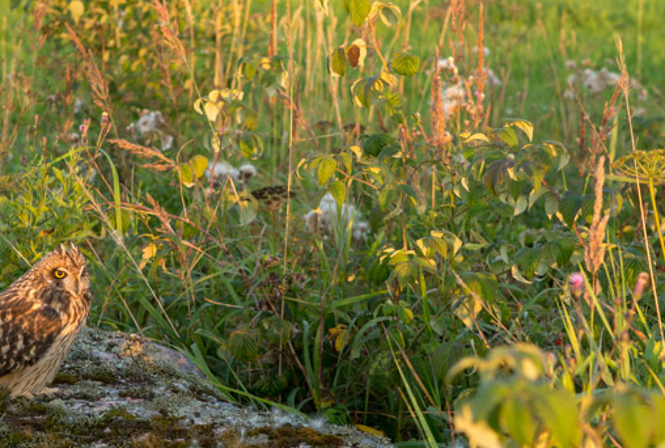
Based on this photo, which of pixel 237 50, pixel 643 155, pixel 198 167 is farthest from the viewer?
pixel 237 50

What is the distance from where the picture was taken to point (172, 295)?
3.52 metres

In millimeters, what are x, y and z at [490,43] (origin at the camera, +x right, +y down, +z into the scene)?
(1188, -1359, 7606)

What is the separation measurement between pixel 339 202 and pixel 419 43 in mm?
6034

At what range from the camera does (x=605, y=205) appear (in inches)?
97.1

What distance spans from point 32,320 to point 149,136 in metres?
2.03

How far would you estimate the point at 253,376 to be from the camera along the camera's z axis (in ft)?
10.3

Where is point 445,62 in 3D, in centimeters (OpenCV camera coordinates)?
(43, -62, 383)

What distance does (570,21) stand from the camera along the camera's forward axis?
38.5 ft

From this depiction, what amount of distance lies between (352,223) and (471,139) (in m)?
0.83

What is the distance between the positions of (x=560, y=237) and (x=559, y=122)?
4.29 m

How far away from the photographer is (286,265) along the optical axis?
3191 millimetres

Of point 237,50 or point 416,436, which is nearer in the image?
point 416,436

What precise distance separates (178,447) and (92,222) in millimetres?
1345

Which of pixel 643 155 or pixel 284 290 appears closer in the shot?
pixel 643 155

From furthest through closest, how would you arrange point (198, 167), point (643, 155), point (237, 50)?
point (237, 50) → point (198, 167) → point (643, 155)

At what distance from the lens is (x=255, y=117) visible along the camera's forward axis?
2.92m

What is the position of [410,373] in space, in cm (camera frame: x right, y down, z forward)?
(23, 45, 294)

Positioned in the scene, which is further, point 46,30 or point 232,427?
point 46,30

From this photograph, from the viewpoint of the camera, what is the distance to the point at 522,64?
9.04 m

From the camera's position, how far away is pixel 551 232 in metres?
2.47

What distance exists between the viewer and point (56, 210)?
316cm

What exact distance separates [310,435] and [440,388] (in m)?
0.57
